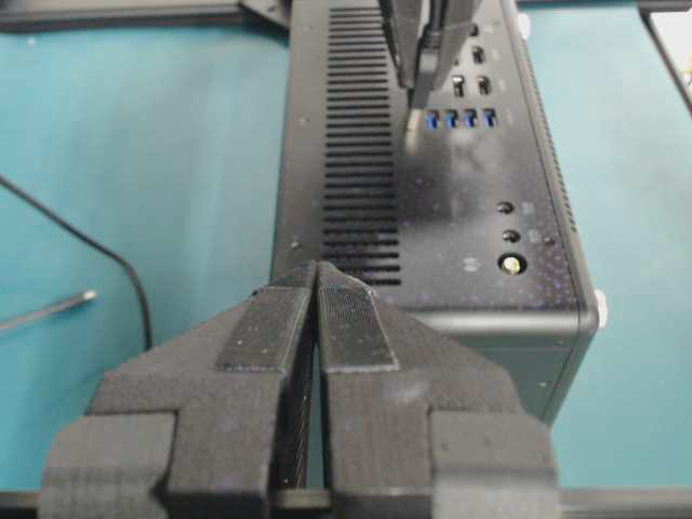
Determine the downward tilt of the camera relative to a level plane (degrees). 52°
